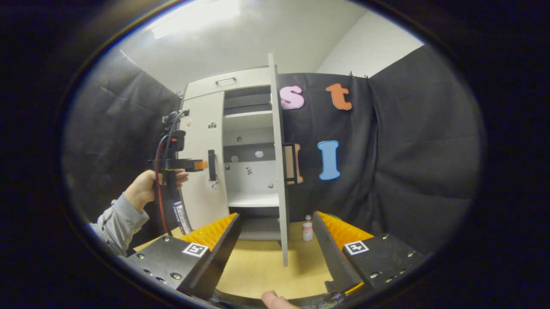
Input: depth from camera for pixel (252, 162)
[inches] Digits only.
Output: 34.0
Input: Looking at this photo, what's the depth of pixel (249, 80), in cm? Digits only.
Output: 57.9
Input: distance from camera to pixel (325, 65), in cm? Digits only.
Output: 143.5
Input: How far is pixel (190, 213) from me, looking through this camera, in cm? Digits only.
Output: 53.0
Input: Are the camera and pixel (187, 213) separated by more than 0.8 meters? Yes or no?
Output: No.
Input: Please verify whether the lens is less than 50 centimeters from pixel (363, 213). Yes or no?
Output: No.
